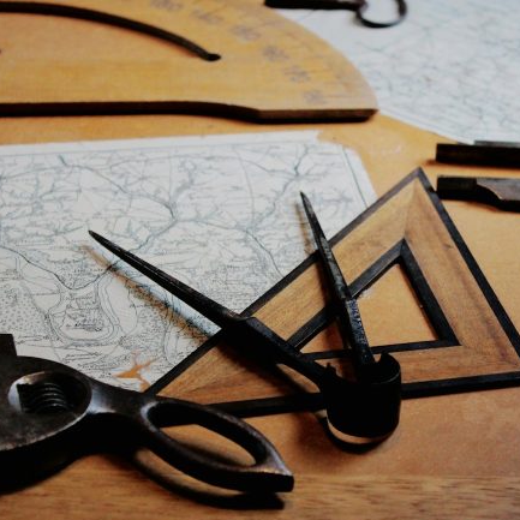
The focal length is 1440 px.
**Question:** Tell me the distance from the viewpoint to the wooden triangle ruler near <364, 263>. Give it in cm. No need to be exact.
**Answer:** 81

